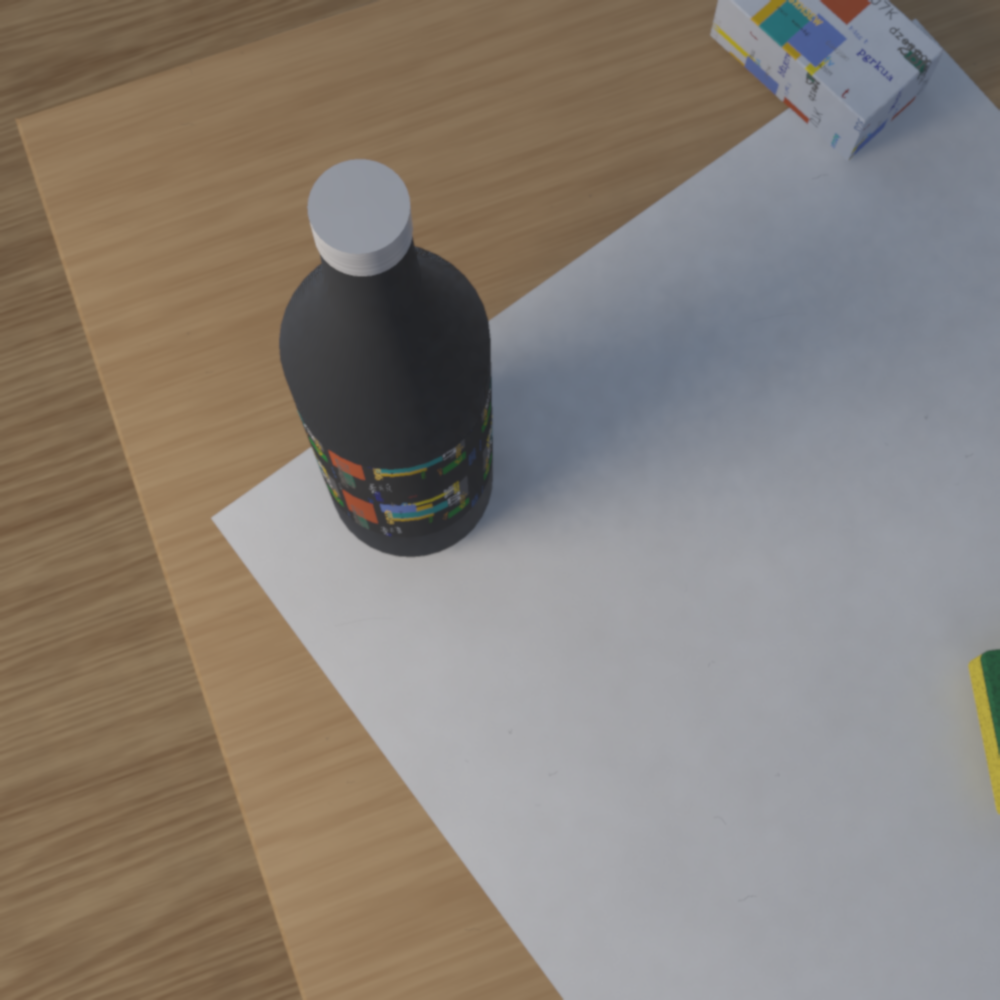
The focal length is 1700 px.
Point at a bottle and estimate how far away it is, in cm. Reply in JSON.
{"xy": [390, 369], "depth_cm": 57.1}
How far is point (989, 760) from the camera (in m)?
0.751
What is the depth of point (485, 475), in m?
0.730
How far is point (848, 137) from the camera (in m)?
0.812
